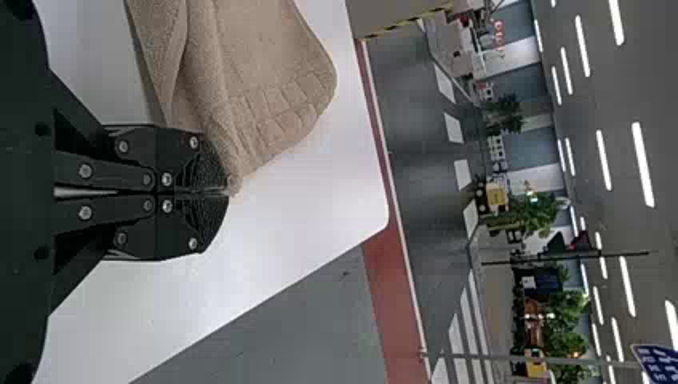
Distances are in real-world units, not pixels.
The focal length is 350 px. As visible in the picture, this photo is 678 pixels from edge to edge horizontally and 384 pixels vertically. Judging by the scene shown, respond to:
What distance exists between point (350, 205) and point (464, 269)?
18.098ft

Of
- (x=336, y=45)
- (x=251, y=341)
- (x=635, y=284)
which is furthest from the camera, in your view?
(x=635, y=284)

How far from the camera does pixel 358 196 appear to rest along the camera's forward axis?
1.754 feet

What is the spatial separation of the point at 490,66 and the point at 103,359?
44.487 ft

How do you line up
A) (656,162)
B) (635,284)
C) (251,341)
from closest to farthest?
1. (251,341)
2. (656,162)
3. (635,284)

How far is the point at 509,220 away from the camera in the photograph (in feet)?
26.54

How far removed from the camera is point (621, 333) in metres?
8.30

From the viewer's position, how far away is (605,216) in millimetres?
8066

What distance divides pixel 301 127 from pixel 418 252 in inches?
131.44

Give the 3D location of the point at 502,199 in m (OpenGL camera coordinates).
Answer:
(3.728, -0.204, -8.132)

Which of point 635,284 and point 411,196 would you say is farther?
point 635,284

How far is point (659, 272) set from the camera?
17.338 feet

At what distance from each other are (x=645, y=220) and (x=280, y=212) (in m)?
7.04

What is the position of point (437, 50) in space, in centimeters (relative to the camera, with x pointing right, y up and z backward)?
(177.0, 266.4, -657.6)

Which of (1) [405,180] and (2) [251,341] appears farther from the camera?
(1) [405,180]

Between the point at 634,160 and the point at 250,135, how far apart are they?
6.96 meters

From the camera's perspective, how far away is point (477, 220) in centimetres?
803.9

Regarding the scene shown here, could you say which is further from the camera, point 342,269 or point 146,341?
point 342,269

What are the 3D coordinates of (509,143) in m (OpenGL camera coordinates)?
(5.727, 1.642, -11.998)

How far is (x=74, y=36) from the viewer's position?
0.751ft

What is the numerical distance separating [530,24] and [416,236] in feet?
35.79

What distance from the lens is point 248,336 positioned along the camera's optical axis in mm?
1376

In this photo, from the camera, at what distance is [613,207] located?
7163mm
